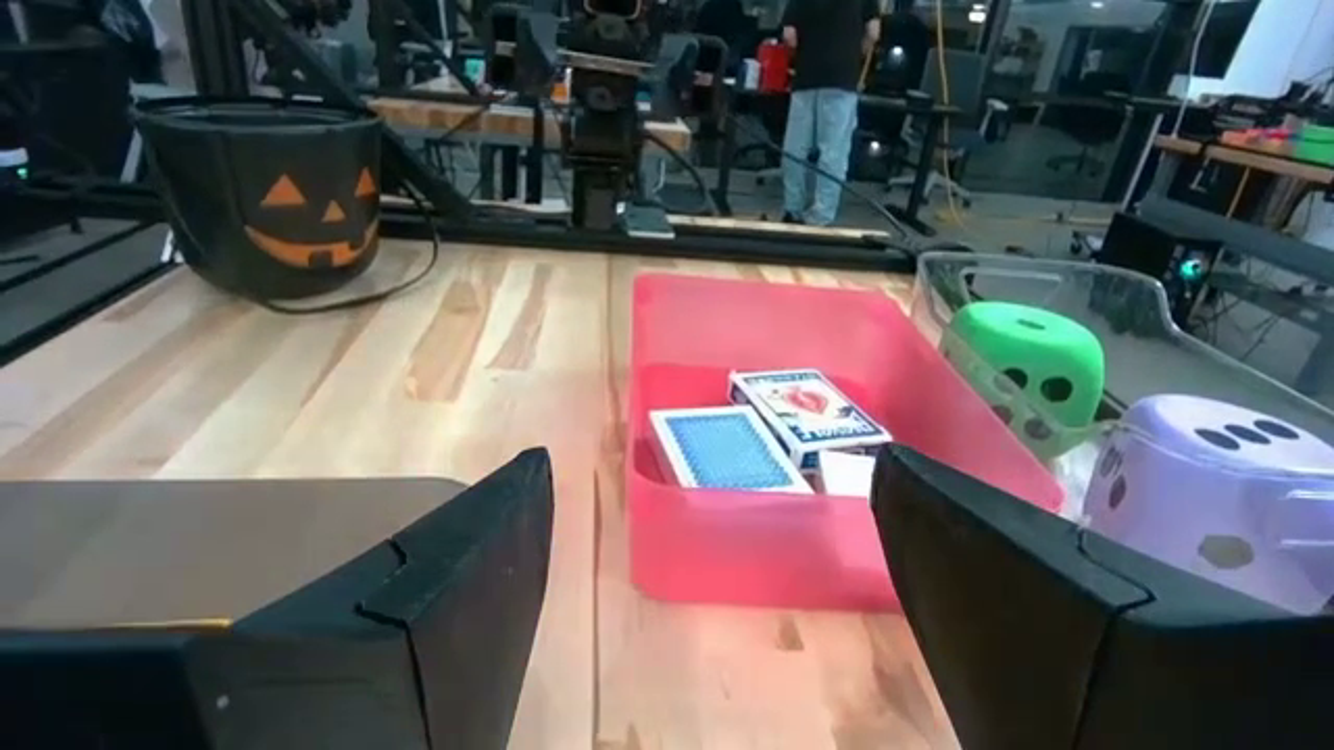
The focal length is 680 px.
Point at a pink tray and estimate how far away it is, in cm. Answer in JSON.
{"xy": [738, 548], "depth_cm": 27.3}
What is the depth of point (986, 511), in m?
0.083
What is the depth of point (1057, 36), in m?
4.682
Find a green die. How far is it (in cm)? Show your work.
Position in the image: (1026, 355)
Endpoints: (980, 303), (1091, 424)
Apparent span = √((1091 − 980)² + (424 − 303)²) = 164 px
Actual span ≈ 9.6 cm
Distance = focal length × actual span / apparent span = 680 × 9.6 / 164 = 39.8 cm
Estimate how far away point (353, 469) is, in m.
0.357
